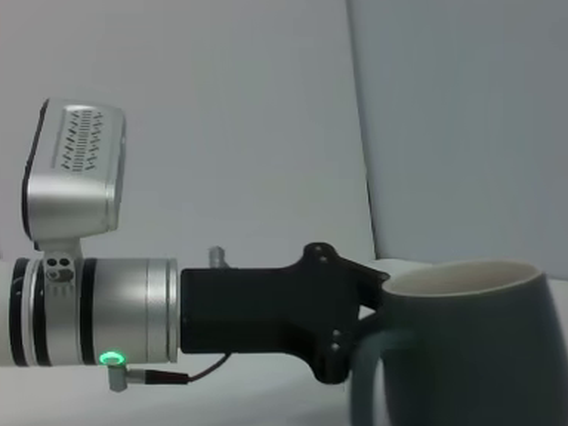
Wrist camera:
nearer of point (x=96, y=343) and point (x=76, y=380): point (x=96, y=343)
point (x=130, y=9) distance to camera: 86.0 centimeters
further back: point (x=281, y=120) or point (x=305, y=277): point (x=281, y=120)
